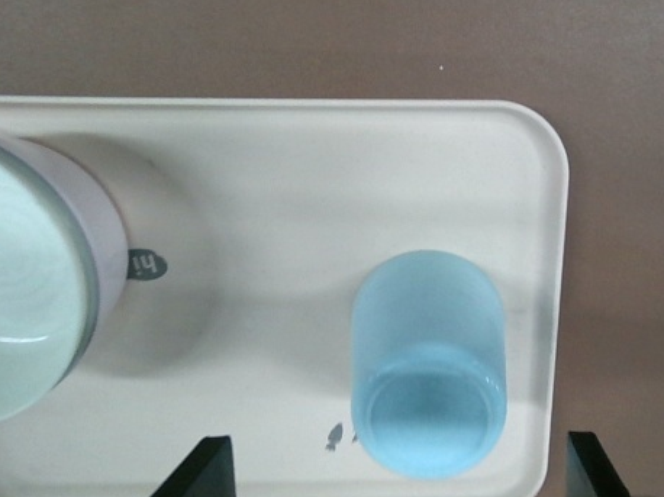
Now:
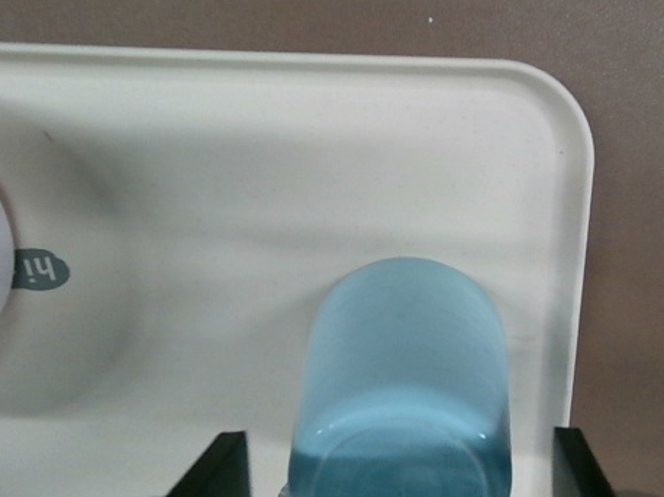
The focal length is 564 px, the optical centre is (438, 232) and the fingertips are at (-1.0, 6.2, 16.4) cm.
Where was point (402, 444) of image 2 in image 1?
[430, 383]
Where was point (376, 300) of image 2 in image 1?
[405, 283]
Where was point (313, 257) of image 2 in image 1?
[354, 251]
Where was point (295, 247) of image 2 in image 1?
[339, 243]
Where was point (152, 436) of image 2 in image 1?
[232, 391]
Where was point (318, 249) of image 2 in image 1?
[357, 245]
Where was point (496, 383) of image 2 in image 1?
[496, 341]
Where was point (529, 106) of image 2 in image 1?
[519, 132]
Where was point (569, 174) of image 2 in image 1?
[550, 184]
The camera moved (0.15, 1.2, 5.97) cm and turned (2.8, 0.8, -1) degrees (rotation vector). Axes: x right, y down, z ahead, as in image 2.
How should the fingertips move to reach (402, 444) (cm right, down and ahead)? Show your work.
Match in image 1: (430, 383)
Lens distortion: small
Corrected for the turn = (430, 383) rotated by (-2.8, -0.8, 1) degrees = (419, 413)
Parallax in y = 413 − 444 = -31 px
Pixels from centre = 413 − 232 = 181 px
Depth = (focal length × move down − pixels from centre × move ahead) ÷ parallax = (564 × 1.2 − 181 × 5.97) ÷ (-31) = (676.8 − 1080.57) ÷ (-31) = -403.77 ÷ (-31) = 13.0 cm
Right of the camera = (x − centre x) × depth ÷ focal length = (402 − 438) × 13.0 ÷ 564 = -0.8 cm
Down from the camera = (y − centre y) × depth ÷ focal length = (444 − 232) × 13.0 ÷ 564 = 4.9 cm
Offset = (right, down, depth) − fingertips = (-0.8, 4.9, 13.0) − (-1.0, 6.2, 16.4) = (0.2, -1.3, -3.4) cm
Between the fingers? maybe
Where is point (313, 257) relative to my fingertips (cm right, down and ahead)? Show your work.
Match in image 1: (354, 251)
Lens distortion: small
Corrected for the turn = (354, 251) rotated by (-2.8, -0.8, 1) degrees = (345, 277)
Parallax in x = 345 − 313 = 32 px
Pixels from centre = 345 − 438 = -93 px
Depth = (focal length × move right − pixels from centre × move ahead) ÷ parallax = (564 × 0.15 − (-93) × 5.97) ÷ 32 = (84.6 − (-555.21)) ÷ 32 = 639.81 ÷ 32 = 20.0 cm
Right of the camera = (x − centre x) × depth ÷ focal length = (313 − 438) × 20.0 ÷ 564 = -4.4 cm
Down from the camera = (y − centre y) × depth ÷ focal length = (257 − 232) × 20.0 ÷ 564 = 0.9 cm
Offset = (right, down, depth) − fingertips = (-4.4, 0.9, 20.0) − (-1.0, 6.2, 16.4) = (-3.4, -5.3, 3.6) cm
Between the fingers? no
